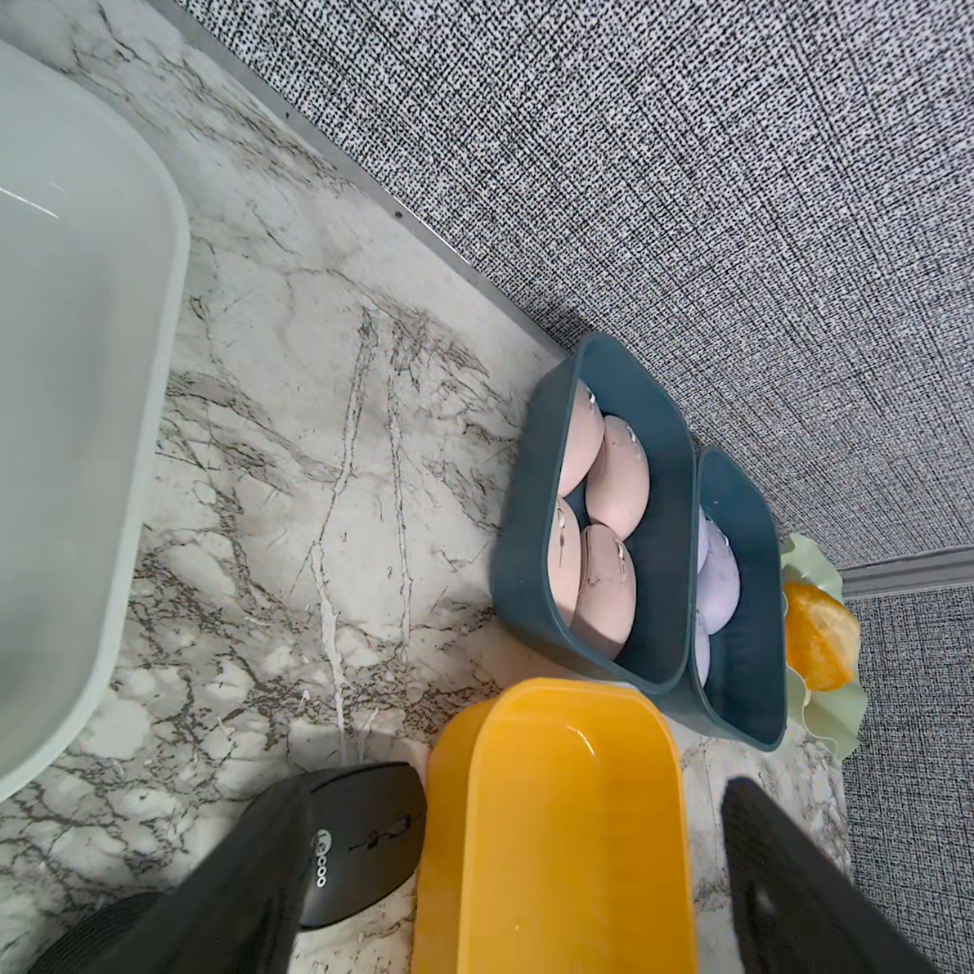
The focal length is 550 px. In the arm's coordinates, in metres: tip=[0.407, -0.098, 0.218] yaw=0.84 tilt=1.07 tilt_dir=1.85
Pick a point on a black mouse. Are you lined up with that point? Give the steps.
Black mouse: at (366, 849)
Where the gripper would land if lowered straight down: (174, 754)
Offset right in the image ≈ 0.077 m
Offset up in the image ≈ -0.037 m
Image right, in the arm's axes = (cos(yaw), sin(yaw)) = (cos(0.84), sin(0.84)) = (0.667, 0.745)
Image up, in the arm's axes = (-sin(yaw), cos(yaw)) = (-0.745, 0.667)
Move = offset right × image right + offset up × image up = 0.077 × (0.667, 0.745) + (-0.037) × (-0.745, 0.667) = (0.079, 0.033) m
Target = tip + move = (0.407, -0.098) + (0.079, 0.033) = (0.486, -0.065) m
Length of the move = √(0.079² + 0.033²) = 0.086 m
Lined up (within 0.02 m)? 0.086 ≥ 0.02, so no
